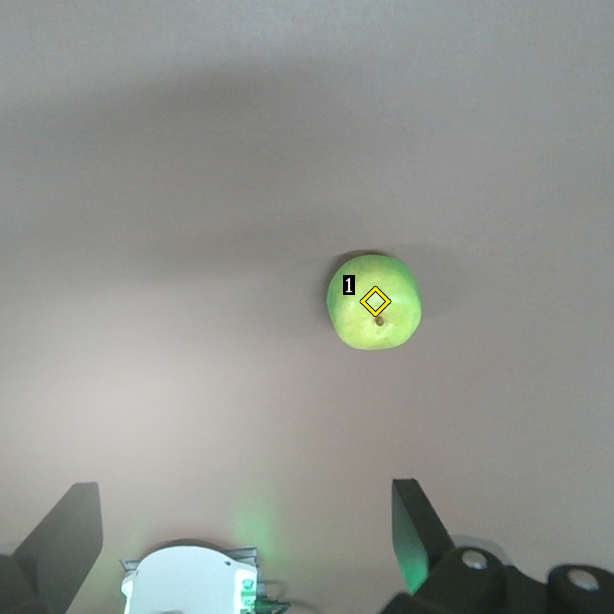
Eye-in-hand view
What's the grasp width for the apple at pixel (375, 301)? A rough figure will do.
It measures about 8 centimeters.
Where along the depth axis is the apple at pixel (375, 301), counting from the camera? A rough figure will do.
It's roughly 41 centimeters from the lens.
